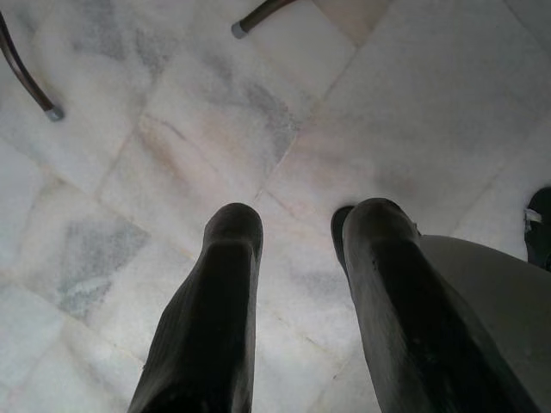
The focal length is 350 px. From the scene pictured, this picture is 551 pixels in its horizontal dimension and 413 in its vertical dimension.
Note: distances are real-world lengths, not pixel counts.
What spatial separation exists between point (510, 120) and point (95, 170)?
2.278ft

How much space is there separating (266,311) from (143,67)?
1.551ft

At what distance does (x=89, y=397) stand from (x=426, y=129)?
30.61 inches

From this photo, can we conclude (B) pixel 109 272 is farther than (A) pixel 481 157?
Yes

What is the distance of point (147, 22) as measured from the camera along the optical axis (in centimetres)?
59.8

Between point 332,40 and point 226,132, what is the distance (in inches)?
8.96

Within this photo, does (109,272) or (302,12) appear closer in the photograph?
(302,12)

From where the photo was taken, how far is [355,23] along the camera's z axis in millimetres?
557

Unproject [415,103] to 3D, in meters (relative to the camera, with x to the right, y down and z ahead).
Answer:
(0.217, -0.162, 0.553)

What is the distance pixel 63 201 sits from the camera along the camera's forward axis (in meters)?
0.64

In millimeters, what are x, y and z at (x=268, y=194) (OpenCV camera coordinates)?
(-17, -19, 594)

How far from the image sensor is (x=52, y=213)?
25.39 inches

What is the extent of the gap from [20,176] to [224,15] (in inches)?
18.69

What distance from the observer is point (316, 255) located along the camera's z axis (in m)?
0.59

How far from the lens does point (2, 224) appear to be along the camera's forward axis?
66.0 cm

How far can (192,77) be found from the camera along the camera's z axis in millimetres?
595

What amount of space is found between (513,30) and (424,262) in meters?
0.63

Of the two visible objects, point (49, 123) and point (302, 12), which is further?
point (49, 123)

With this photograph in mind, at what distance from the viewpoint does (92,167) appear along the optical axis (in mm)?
628

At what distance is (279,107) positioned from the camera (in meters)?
0.58

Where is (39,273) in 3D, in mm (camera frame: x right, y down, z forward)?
(-451, 127, 658)
